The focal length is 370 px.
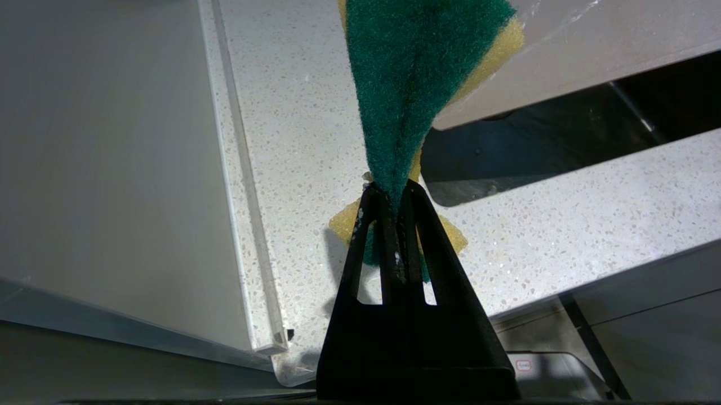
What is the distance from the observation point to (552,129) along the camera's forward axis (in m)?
0.374

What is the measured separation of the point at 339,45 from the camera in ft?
1.398

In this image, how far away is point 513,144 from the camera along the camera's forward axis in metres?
0.366

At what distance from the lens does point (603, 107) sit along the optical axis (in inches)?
15.26

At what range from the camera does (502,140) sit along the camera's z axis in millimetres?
371

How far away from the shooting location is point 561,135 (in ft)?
1.214

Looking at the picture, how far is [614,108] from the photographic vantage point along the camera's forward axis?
0.387m
